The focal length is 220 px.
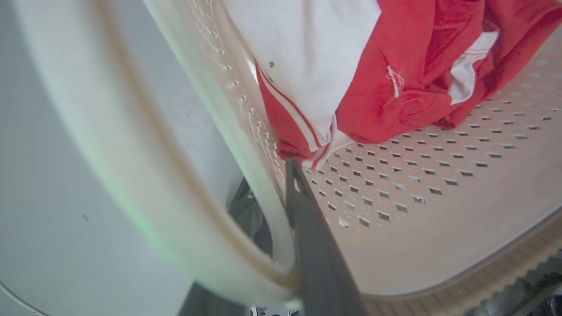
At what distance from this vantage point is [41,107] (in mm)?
347

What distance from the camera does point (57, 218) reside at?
0.41m

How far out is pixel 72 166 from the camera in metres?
0.38

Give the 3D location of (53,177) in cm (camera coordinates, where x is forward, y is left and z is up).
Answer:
(38.3, 42.0, -4.9)

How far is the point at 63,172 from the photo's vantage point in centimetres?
38.4

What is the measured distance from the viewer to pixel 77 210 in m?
0.41

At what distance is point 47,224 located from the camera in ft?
1.33

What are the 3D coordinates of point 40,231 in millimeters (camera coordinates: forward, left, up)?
(405, 479, -163)

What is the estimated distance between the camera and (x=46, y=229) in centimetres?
40.7

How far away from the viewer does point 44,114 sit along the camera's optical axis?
35.1 cm

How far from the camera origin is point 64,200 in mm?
398

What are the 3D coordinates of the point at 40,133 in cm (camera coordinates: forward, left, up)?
(35.8, 41.9, 3.0)
